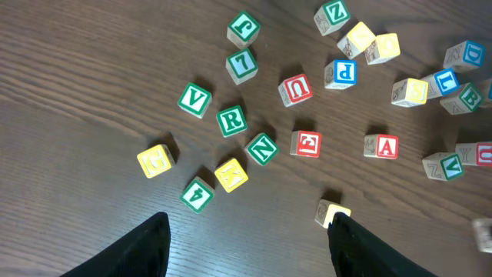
Q: In an unmirrored copy of the camera image, which side of the yellow cube at <156, 160> would the yellow block at <361, 37> appear on: right or left?
A: right
Q: From the camera's viewpoint, should the yellow block at <361, 37> be moved left or right to close the sideways gap to the yellow cube at <156, 160>?
A: left
